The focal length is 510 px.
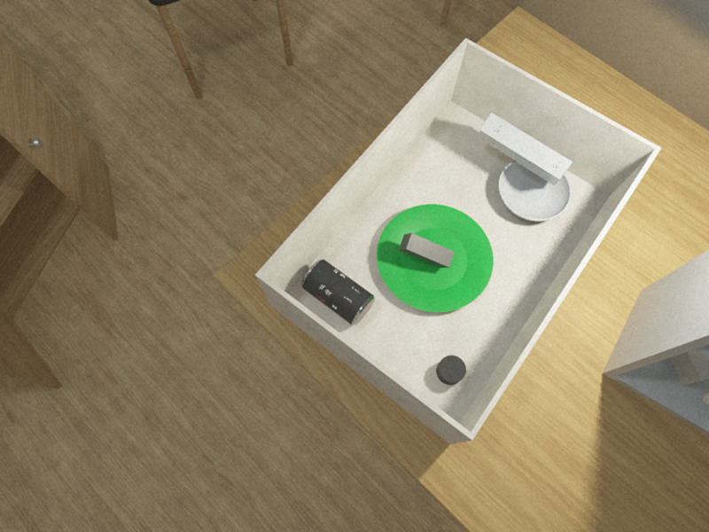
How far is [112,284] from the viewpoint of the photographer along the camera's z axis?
1707 millimetres

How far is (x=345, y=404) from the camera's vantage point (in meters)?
0.892

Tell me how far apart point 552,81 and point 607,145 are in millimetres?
280

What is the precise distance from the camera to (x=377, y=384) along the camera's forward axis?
2.854 ft

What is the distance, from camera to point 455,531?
56.99 inches

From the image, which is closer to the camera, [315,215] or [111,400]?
[315,215]

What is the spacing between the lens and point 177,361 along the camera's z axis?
161.6 centimetres

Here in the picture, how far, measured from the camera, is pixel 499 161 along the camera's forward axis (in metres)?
1.066

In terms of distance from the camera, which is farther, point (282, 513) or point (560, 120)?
point (282, 513)

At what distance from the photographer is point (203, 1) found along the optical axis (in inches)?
85.04

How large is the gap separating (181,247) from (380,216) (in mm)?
980

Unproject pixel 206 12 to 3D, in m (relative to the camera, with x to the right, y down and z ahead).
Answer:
(-0.619, -1.054, 2.137)

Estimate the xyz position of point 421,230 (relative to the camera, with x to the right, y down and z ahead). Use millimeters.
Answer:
(131, -70, 1005)

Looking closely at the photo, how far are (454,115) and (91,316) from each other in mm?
1302

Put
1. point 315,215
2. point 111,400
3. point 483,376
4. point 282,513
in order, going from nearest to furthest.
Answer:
point 315,215 < point 483,376 < point 282,513 < point 111,400

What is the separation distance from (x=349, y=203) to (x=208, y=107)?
1.251 meters

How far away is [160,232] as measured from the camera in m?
1.776
